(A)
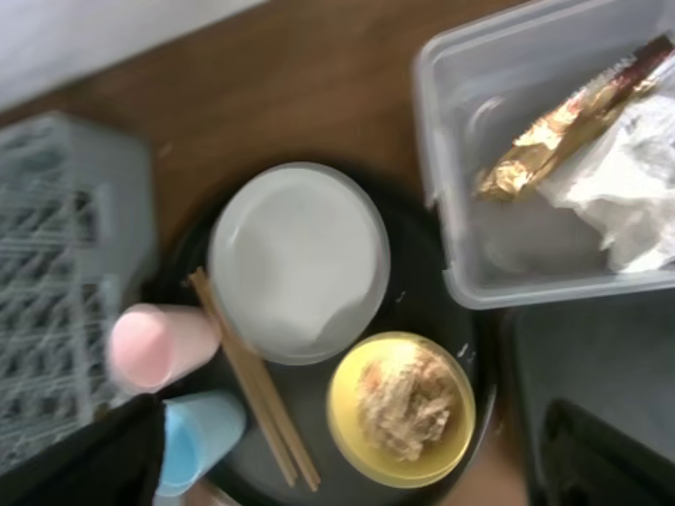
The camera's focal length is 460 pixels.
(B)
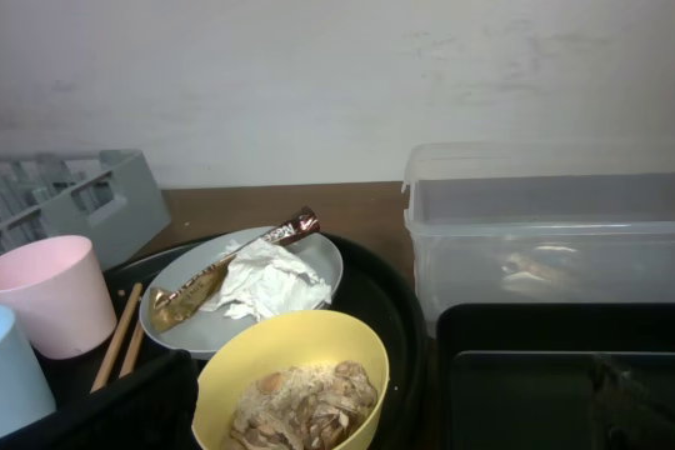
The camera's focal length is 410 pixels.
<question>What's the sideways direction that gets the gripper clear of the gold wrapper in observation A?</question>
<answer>left</answer>
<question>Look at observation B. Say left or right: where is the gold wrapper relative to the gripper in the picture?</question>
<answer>left</answer>
